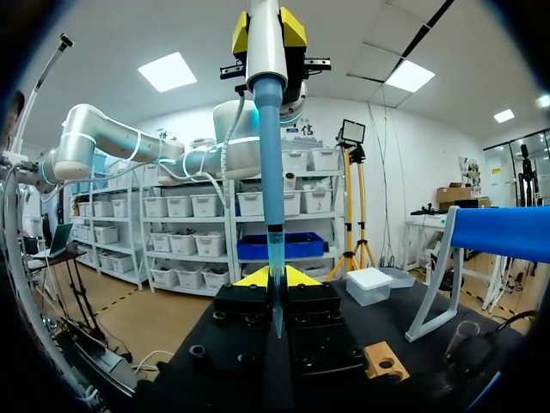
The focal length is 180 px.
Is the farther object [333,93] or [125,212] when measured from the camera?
[333,93]

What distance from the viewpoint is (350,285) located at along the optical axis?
48.7 cm

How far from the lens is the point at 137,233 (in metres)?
2.189

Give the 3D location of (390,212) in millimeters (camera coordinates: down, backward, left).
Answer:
(178, -2297, -1647)

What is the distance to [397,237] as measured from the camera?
228.5 cm

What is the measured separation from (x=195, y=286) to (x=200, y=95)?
98.99 inches

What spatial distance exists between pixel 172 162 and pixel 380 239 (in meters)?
2.611

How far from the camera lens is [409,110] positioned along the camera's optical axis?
234.8 centimetres

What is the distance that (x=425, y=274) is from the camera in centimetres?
171.2

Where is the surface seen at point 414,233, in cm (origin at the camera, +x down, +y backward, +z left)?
(51.2, -221.5, -212.9)

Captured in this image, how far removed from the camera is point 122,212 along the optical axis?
171.4 cm

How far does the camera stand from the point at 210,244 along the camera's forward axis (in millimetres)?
1726

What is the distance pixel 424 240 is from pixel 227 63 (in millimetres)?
3611

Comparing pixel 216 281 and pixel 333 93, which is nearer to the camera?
pixel 216 281

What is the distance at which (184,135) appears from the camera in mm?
2328

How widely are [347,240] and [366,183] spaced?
1.061m
